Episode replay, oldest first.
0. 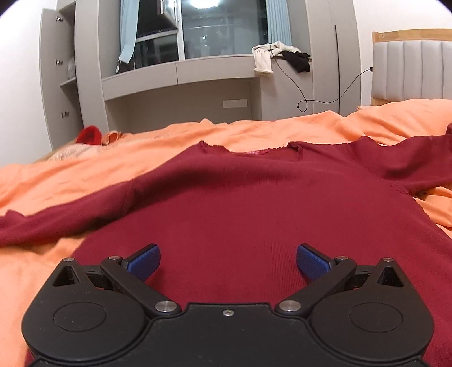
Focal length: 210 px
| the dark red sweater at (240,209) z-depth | 230 millimetres |
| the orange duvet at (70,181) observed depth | 369 millimetres |
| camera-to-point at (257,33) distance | 1995 millimetres |
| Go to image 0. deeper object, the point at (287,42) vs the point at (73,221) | The point at (287,42) |
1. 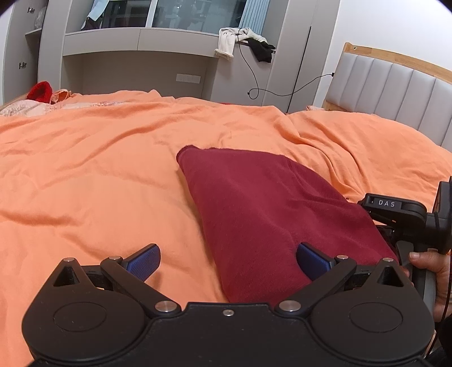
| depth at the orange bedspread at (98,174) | 256 millimetres |
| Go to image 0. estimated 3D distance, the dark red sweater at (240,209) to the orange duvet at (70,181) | 386 millimetres |
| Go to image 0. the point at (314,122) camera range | 571 millimetres |
